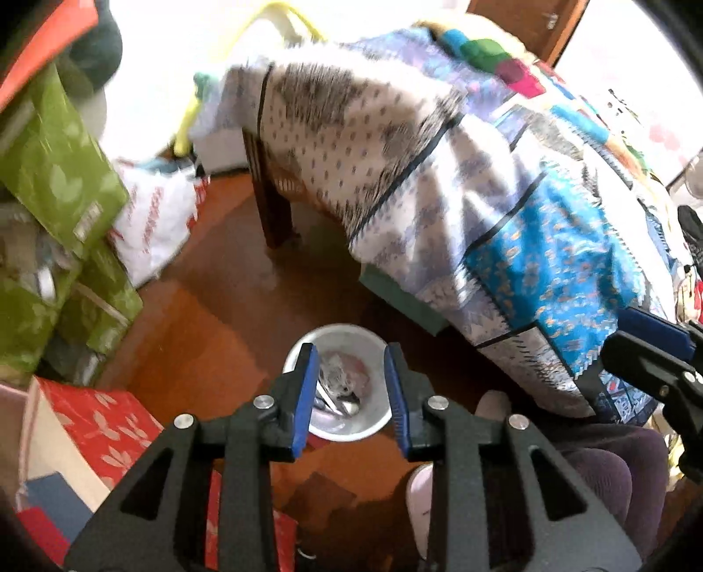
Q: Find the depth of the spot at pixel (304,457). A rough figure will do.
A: 490 millimetres.
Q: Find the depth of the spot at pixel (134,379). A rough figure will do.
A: 474 millimetres.
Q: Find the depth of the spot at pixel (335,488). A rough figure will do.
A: 469 millimetres.
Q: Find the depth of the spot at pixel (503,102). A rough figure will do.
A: 318 millimetres.
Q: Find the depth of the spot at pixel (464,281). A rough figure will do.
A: 279 millimetres.
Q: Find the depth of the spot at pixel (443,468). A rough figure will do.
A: 55 millimetres.
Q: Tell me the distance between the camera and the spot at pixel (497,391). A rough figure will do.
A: 588 millimetres.
